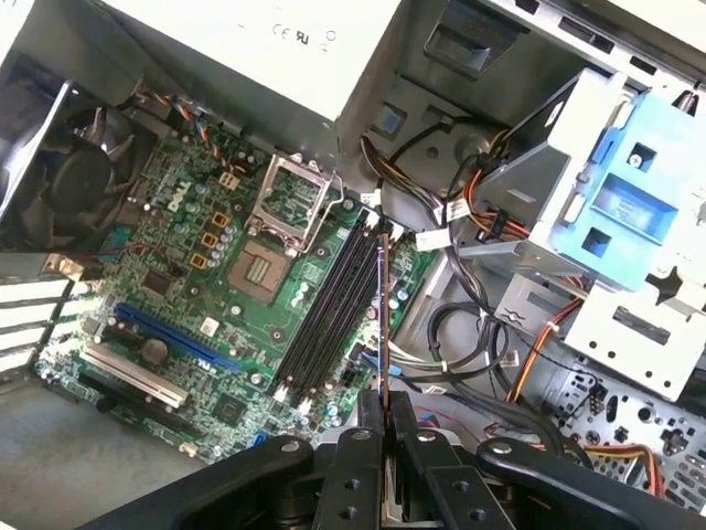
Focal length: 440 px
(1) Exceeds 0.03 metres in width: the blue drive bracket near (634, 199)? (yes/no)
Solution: yes
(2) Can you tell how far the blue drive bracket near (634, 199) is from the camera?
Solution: 19.9 centimetres
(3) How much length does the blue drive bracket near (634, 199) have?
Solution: 8.1 centimetres
